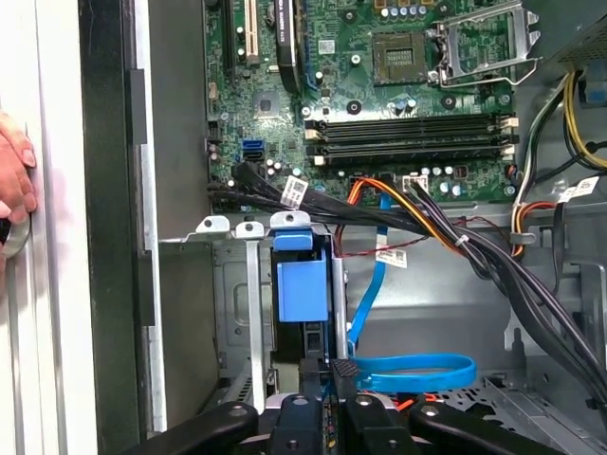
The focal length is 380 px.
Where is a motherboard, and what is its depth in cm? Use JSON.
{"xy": [332, 92], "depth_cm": 30.5}
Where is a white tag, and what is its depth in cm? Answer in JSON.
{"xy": [296, 187], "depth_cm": 23.2}
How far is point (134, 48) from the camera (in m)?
0.158
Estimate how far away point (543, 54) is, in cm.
26.5
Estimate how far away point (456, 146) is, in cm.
28.8
